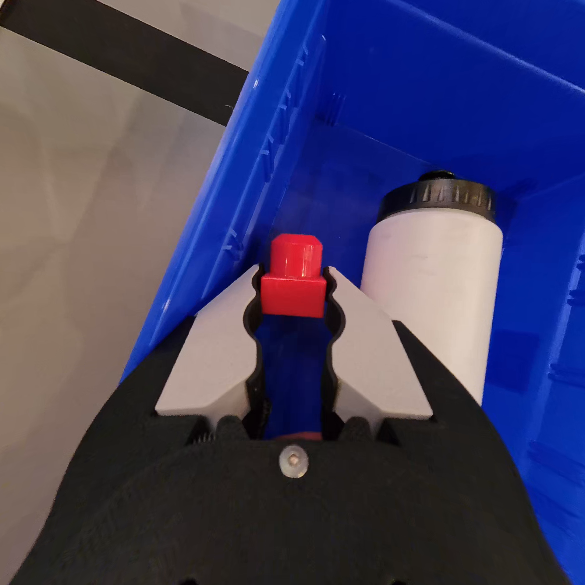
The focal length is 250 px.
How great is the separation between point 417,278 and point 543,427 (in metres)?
0.119

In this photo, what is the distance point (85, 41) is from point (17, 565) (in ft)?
1.183

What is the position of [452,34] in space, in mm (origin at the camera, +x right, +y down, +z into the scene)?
(80, -128, 122)

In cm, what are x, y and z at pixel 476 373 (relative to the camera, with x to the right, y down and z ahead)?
(8.6, 3.8, 11.5)

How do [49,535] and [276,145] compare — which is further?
[276,145]

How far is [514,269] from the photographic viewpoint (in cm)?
18.5

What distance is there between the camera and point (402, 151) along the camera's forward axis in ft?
0.638

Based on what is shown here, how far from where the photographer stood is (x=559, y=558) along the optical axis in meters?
0.118

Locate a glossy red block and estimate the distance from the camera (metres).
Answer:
(292,292), 0.117 metres

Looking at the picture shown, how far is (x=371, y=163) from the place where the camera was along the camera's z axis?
0.632 ft

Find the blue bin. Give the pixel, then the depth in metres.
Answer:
[427,95], 0.151 metres

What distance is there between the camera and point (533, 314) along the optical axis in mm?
163

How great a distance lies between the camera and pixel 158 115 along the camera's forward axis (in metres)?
0.182

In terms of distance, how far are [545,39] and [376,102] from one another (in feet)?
0.264

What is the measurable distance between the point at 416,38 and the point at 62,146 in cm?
23.4

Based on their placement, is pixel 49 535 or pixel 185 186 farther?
pixel 185 186

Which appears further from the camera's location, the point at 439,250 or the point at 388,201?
the point at 388,201

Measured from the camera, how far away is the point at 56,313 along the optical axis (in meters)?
0.168

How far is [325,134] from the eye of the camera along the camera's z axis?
0.190 m
